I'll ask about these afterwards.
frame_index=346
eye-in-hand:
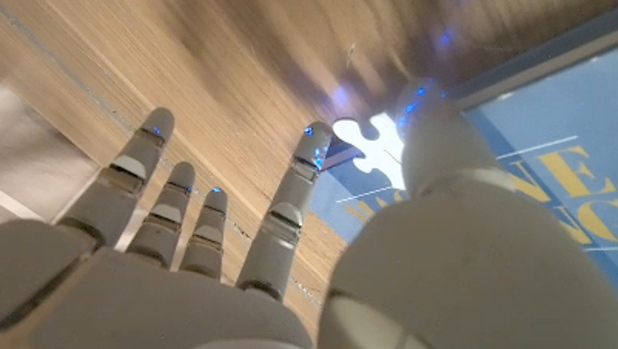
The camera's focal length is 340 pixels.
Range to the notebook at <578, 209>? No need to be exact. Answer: 5 inches
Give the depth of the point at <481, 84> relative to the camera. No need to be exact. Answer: 5 inches
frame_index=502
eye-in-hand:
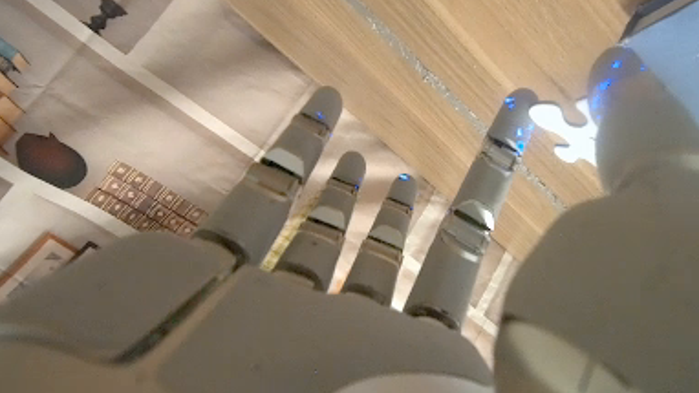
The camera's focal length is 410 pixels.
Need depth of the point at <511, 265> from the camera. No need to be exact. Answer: 27 inches
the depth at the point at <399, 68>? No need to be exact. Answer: 15 inches
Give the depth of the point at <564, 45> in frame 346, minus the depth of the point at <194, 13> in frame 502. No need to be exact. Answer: -18 inches
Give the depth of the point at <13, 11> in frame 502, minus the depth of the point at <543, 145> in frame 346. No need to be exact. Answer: 16 inches
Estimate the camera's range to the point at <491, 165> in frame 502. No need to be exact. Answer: 6 inches
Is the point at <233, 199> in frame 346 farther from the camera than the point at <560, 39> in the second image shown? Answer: yes
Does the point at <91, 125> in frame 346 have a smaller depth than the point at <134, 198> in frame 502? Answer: yes
